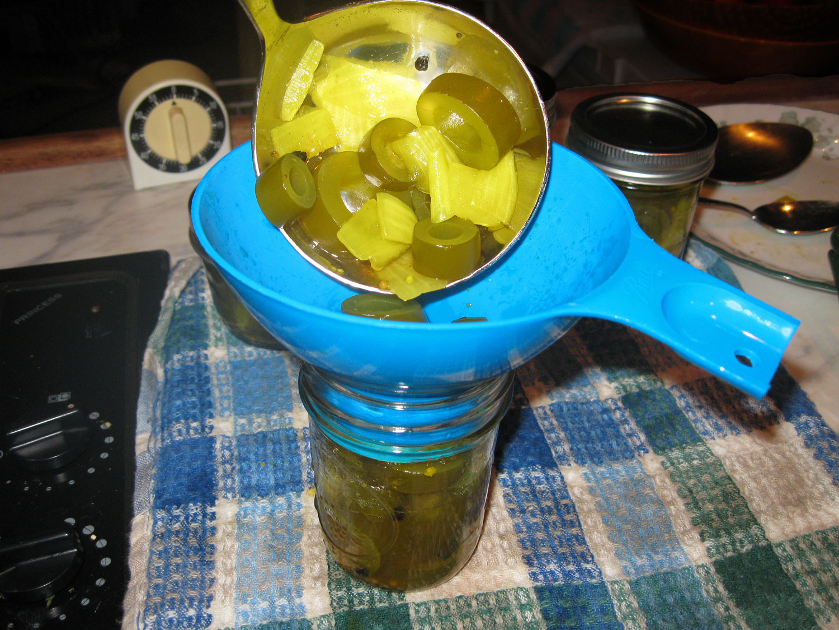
the second glass jar seen at (649, 157) range from camera: 0.393 m.
far object the glass mason jar seen at (402, 473) vs the metal spoon seen at (758, 151): The metal spoon.
excess range of the kitchen timer seen at (171, 124) relative to point (608, 436): 0.134 m.
point (528, 128) depth: 0.313 m.
line length the kitchen timer seen at (171, 124) to the glass mason jar seen at (402, 473): 0.303 m.
